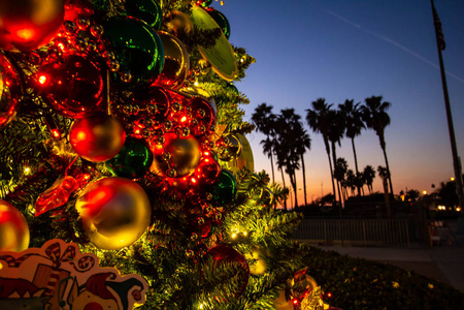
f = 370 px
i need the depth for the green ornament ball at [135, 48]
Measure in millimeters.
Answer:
533 millimeters
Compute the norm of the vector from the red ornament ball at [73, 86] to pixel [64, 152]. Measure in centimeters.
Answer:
13.2 centimeters
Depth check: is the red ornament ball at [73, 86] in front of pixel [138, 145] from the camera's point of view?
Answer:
yes
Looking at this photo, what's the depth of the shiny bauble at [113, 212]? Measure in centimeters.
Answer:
51.4 centimeters
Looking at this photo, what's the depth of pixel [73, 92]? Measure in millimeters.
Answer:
478 millimeters
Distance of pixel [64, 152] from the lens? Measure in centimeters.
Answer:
56.5 centimeters
